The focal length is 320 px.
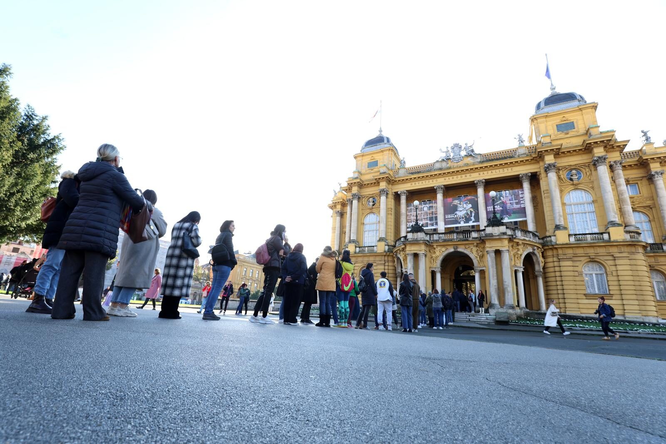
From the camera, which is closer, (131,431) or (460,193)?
(131,431)

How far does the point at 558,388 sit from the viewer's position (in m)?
2.14

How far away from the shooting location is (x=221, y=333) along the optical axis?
12.9ft

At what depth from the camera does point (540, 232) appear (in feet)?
91.7

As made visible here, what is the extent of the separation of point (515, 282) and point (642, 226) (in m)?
15.9

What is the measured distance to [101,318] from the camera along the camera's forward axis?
3809 millimetres

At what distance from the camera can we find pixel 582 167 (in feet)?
88.0

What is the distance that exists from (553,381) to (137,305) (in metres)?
19.3

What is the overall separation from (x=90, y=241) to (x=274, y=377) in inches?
118

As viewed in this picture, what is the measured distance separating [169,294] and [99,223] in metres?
2.40

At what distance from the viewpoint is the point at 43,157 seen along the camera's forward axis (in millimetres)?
17625

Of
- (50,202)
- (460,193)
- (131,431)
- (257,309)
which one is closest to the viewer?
(131,431)

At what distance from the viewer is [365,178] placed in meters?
36.7

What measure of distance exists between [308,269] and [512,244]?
19.2 m

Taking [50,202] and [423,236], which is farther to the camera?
[423,236]

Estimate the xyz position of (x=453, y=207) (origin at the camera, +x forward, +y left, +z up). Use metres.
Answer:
(29.77, -11.21, 1.40)

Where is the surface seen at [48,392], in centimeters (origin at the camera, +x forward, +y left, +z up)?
(115, 103, -61)

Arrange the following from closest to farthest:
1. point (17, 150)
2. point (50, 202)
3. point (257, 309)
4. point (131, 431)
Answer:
point (131, 431), point (50, 202), point (257, 309), point (17, 150)

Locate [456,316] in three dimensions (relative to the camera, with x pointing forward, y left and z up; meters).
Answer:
(20.03, -7.78, -5.96)

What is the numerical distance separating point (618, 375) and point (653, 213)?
35.7 meters

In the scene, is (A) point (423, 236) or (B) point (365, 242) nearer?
(A) point (423, 236)

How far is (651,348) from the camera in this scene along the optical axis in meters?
7.78

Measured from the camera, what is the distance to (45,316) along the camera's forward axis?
3.93 m
